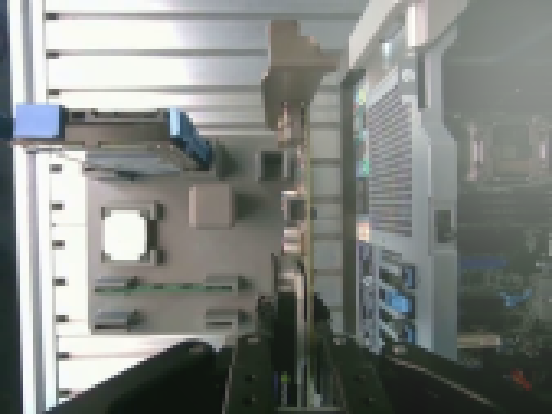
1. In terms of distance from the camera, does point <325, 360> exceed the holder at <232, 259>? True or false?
False.
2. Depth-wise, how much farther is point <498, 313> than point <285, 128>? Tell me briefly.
Close to 21.6cm.
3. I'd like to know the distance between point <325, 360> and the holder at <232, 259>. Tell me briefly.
My estimate is 26.8cm.
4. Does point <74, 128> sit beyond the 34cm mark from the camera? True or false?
False.
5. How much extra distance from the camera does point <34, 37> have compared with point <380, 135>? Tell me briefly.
Close to 6.9cm.
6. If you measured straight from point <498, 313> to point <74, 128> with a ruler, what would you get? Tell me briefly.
roughly 42.6cm
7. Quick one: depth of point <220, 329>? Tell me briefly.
Maybe 34.2cm.
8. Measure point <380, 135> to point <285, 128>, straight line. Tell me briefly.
Close to 16.8cm.
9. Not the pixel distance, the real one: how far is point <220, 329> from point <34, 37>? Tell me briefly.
Roughly 36.4cm in a straight line.
